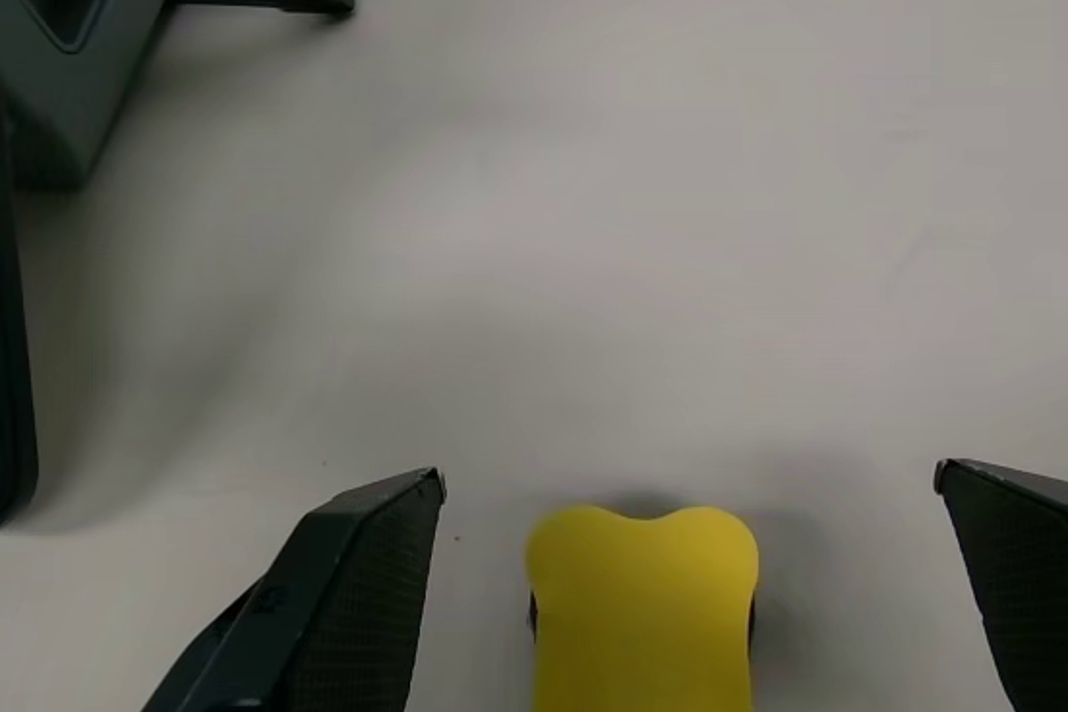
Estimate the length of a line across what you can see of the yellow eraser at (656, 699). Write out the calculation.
True span ≈ 3.1 cm
Edge pixels: (533, 699), (751, 699)
Apparent span = 751 − 533 = 218 px
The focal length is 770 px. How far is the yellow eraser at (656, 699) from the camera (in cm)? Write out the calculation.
Distance from the camera = focal length × true span ÷ apparent span = 770 × 3.1 ÷ 218 = 10.9 cm
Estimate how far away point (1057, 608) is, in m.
0.076
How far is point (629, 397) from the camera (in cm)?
14.8
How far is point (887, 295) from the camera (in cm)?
16.1
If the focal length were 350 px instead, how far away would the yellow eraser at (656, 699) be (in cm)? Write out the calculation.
Distance from the camera = focal length × true span ÷ apparent span = 350 × 3.1 ÷ 218 = 5.0 cm
